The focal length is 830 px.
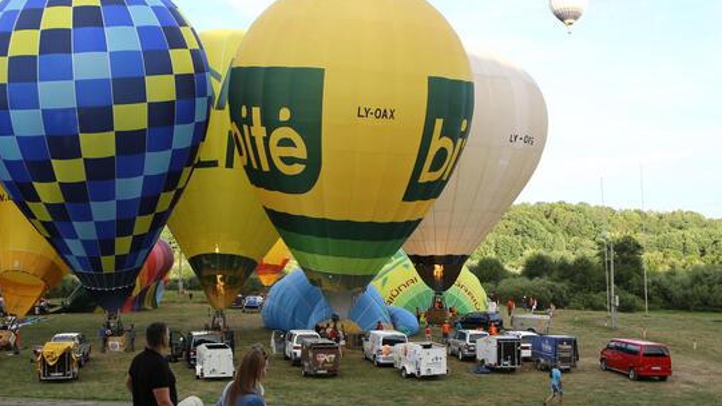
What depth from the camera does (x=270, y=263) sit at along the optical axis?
46194 mm

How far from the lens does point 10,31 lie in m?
23.1

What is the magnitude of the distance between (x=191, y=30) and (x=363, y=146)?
7.12 m

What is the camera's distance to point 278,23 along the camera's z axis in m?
24.0

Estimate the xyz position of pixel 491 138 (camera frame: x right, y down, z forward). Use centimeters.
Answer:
(491, -246, 3187)

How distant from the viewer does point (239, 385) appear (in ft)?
22.5

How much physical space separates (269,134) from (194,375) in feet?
24.2

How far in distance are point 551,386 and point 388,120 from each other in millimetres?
8154

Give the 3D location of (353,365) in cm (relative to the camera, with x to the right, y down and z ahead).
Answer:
(-25, 522, 2688)

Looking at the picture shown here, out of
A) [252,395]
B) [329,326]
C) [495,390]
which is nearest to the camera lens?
[252,395]

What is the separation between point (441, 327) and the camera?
3511 centimetres

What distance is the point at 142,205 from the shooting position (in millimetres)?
24431

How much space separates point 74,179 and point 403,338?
11.4 meters

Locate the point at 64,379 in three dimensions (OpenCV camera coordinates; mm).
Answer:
(-8219, 4921, 22708)

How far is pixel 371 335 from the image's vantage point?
27637 millimetres

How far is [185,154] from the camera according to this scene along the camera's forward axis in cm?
2511

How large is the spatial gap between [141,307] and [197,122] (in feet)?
83.9

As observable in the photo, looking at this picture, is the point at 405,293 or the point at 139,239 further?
the point at 405,293

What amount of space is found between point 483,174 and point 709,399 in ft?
40.6

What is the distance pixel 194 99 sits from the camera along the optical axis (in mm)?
24737

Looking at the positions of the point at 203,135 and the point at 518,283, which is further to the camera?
the point at 518,283

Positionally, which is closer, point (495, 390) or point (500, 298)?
point (495, 390)

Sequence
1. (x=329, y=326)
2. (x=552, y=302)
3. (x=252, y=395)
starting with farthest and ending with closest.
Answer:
(x=552, y=302)
(x=329, y=326)
(x=252, y=395)
